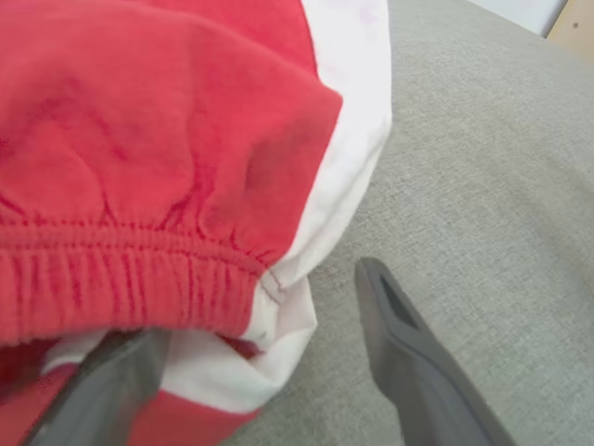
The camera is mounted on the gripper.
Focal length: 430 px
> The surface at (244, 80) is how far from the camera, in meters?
0.11 m
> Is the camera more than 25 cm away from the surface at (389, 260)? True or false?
false
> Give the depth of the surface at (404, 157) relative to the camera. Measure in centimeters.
22 cm
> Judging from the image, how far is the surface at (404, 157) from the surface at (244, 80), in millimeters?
122 mm
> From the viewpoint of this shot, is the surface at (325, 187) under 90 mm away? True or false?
false
